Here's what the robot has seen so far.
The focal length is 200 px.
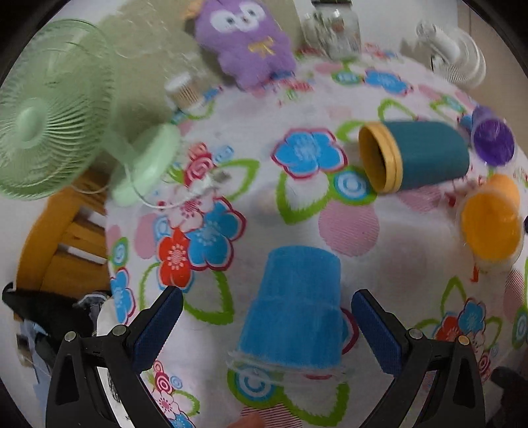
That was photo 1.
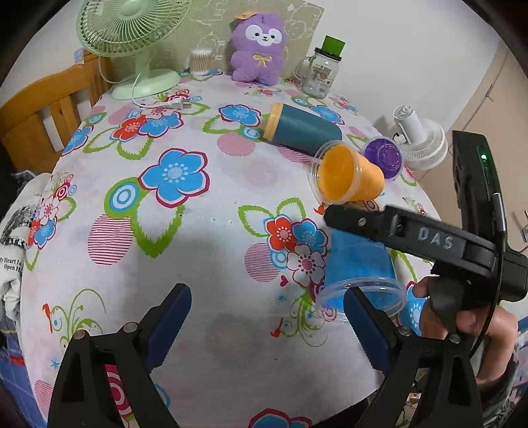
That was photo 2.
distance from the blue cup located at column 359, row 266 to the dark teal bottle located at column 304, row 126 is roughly 20.0 cm
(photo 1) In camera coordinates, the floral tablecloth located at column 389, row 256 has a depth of 14.6 cm.
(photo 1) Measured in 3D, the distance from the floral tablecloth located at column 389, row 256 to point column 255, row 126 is 22.5 cm.
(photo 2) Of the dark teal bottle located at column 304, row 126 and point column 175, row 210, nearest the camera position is point column 175, row 210.
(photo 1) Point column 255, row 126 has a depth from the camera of 24.8 cm.
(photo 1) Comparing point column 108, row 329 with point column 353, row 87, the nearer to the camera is point column 353, row 87.
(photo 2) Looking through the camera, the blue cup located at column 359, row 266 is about 14.2 cm away.
